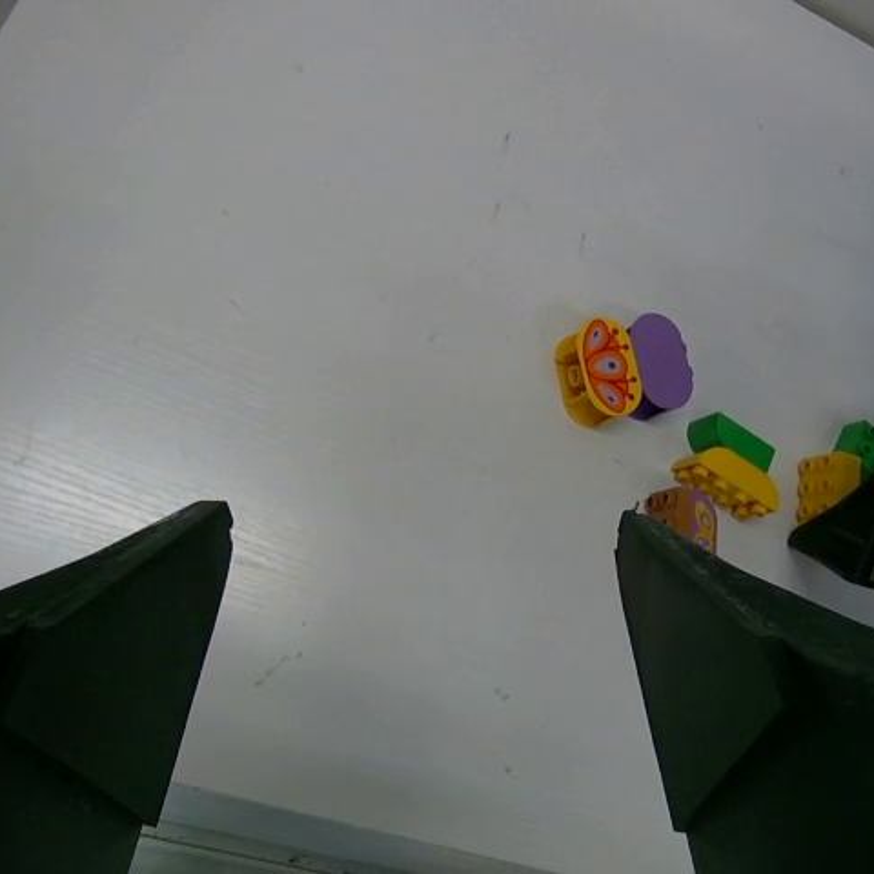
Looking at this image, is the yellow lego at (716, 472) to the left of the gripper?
nope
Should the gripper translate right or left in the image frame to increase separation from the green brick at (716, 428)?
left
